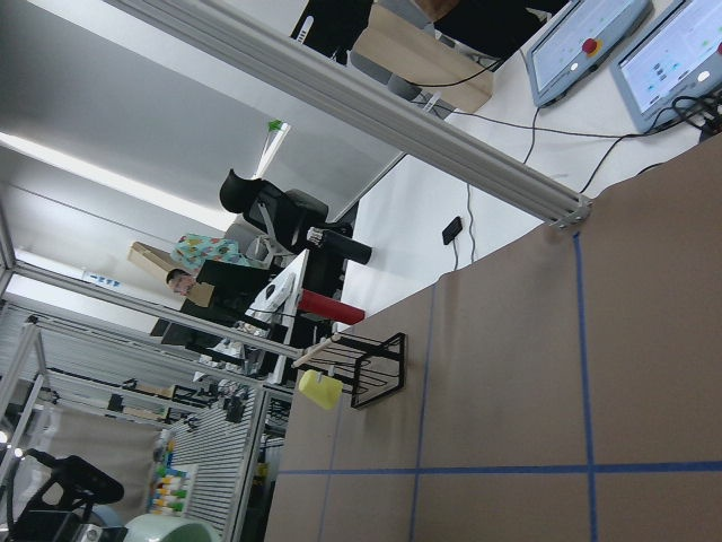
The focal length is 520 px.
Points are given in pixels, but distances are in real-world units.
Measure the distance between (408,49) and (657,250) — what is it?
3.140 feet

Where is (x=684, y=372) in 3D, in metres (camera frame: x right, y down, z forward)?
(0.368, 0.117, 0.592)

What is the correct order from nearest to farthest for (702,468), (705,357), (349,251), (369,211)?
1. (702,468)
2. (705,357)
3. (349,251)
4. (369,211)

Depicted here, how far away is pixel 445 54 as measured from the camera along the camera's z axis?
4.730 ft

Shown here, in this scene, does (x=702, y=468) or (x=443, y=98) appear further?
(x=443, y=98)

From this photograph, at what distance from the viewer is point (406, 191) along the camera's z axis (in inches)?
68.61

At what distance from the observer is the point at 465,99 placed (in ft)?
4.879

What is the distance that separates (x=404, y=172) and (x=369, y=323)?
65.1 centimetres

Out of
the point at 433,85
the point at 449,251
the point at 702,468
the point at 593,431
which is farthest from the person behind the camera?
the point at 433,85

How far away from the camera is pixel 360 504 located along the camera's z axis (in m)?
1.133

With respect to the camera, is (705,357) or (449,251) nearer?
(705,357)

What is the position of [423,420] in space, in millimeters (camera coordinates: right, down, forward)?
(122, 297, 1022)

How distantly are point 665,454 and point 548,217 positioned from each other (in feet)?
1.248

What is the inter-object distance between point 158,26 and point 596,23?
90.0cm

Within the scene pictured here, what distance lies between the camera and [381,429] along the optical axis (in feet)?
3.802

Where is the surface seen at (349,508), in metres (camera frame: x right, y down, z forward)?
(-0.027, 0.539, 1.171)

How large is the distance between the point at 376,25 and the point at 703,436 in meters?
1.208

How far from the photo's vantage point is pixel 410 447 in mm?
1035

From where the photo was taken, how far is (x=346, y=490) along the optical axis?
1208 millimetres

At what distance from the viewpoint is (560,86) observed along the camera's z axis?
1137 mm

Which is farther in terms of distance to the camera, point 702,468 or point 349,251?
point 349,251

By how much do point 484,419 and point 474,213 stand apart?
1.967ft

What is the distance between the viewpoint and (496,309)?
93.5 centimetres
